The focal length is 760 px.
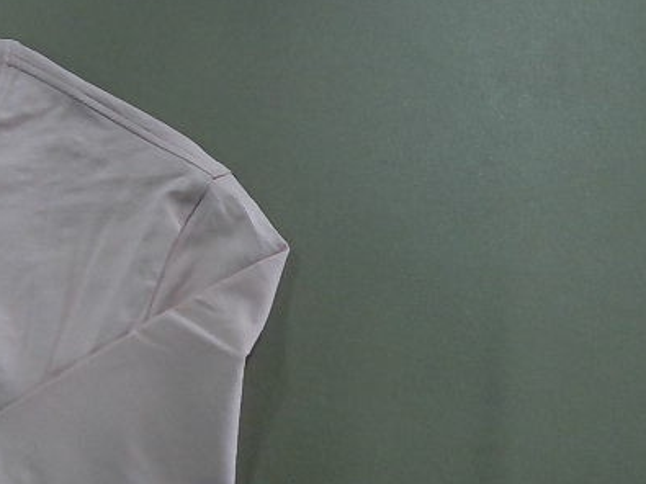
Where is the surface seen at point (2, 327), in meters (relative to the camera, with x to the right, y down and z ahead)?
(-0.148, 0.040, 0.346)

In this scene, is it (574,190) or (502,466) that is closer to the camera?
(502,466)

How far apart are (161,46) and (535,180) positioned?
196 millimetres

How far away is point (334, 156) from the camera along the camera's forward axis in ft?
1.186

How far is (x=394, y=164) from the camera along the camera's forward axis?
360 millimetres

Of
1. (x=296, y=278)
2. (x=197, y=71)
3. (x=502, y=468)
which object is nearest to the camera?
(x=502, y=468)

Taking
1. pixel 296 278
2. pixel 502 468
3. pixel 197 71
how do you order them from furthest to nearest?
pixel 197 71 > pixel 296 278 > pixel 502 468

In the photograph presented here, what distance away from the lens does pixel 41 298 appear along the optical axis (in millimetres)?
349

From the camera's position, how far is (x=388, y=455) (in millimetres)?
328

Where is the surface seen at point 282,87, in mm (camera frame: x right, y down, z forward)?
(-20, -77, 371)

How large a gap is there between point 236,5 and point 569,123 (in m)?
0.176

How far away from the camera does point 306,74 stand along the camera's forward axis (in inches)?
14.66

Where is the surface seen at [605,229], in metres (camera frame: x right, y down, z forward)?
(0.128, -0.006, 0.348)

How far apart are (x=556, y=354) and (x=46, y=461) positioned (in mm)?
227

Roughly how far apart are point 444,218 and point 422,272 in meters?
0.028

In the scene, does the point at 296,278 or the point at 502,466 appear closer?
the point at 502,466

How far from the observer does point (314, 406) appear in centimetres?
33.4

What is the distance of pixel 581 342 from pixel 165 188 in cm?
20.1

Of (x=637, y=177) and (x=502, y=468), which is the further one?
(x=637, y=177)

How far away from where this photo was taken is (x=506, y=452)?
0.327m

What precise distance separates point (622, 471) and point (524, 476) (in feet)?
0.133

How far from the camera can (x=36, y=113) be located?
37.1 centimetres

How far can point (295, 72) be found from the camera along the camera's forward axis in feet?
1.223
